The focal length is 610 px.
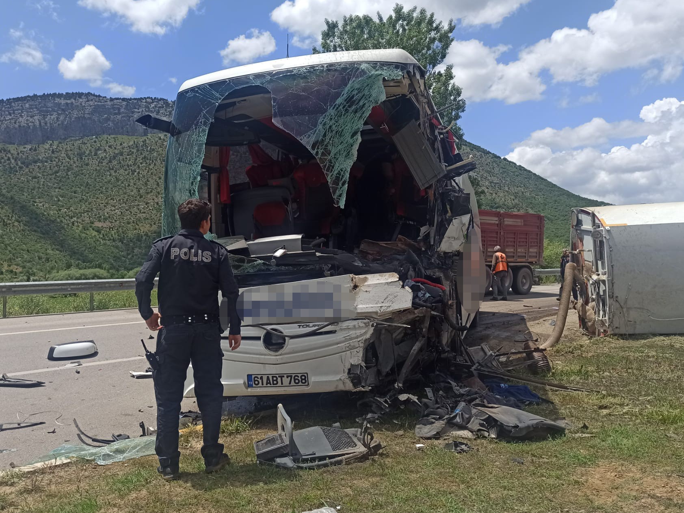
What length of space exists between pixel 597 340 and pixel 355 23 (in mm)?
21119

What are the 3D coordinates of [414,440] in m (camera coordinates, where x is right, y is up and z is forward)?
(0.52, -1.33, 4.44)

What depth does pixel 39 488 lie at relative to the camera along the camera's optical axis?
3.51m

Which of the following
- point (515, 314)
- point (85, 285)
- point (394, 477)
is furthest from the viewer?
point (85, 285)

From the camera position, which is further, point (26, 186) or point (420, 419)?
point (26, 186)

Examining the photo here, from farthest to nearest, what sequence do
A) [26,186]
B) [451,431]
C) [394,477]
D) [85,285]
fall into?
[26,186]
[85,285]
[451,431]
[394,477]

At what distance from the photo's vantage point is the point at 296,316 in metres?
4.70

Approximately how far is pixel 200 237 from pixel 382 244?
2311 millimetres

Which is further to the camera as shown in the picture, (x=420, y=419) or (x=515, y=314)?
(x=515, y=314)

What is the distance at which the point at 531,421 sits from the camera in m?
4.39

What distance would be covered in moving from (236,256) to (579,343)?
6.00 metres

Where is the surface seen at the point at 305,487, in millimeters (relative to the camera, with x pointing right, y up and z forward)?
(-212, -1322, 3497)

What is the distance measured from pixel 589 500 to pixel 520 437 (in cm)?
111

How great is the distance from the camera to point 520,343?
316 inches

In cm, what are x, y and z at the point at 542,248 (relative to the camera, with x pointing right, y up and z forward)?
(701, 27, 2156)

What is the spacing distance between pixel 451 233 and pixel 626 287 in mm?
4436

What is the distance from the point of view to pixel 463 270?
6.69 m

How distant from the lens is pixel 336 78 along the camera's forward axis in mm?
5039

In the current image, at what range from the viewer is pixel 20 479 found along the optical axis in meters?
3.66

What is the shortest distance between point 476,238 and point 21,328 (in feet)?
27.9

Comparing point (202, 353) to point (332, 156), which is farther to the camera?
point (332, 156)

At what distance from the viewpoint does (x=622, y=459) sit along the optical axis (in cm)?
391

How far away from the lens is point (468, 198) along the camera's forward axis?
6.19m
